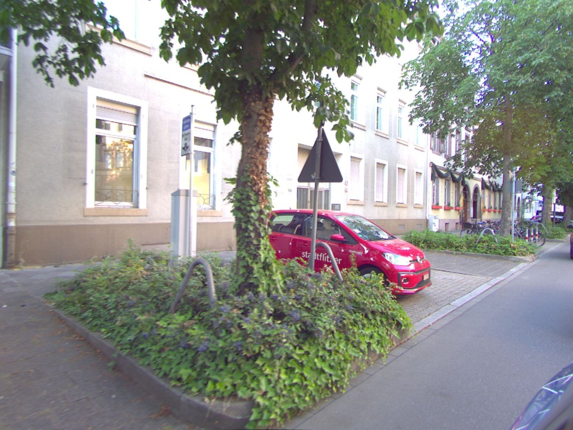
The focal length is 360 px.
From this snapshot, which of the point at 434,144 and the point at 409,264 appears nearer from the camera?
the point at 409,264

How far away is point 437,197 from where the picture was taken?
24950 mm

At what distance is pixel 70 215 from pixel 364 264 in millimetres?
6237

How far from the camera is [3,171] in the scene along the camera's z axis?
21.6 ft

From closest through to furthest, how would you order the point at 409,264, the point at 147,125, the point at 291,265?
the point at 409,264, the point at 291,265, the point at 147,125

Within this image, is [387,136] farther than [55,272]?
Yes

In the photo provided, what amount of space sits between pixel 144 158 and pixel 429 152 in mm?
19275

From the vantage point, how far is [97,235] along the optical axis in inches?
311

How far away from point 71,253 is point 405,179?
58.3 feet

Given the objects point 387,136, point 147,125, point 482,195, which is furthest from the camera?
point 482,195

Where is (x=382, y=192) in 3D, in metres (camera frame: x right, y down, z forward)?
(4.95, -1.09, 18.70)

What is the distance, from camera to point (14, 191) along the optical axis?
6656 mm

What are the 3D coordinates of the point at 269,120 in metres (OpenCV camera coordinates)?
(-0.18, -0.96, 3.73)

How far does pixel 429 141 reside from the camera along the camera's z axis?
23099 mm

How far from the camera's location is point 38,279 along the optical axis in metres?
5.94

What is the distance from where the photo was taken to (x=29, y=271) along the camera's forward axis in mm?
6515

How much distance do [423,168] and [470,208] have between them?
1137cm

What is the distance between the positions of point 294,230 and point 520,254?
8.47m

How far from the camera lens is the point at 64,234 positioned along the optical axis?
7.39 meters

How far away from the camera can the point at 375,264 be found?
6.15 m

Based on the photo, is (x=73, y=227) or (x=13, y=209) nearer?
(x=13, y=209)

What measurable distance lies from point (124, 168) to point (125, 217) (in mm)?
1197

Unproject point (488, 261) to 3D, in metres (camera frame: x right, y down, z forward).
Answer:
(6.12, 1.36, 11.18)
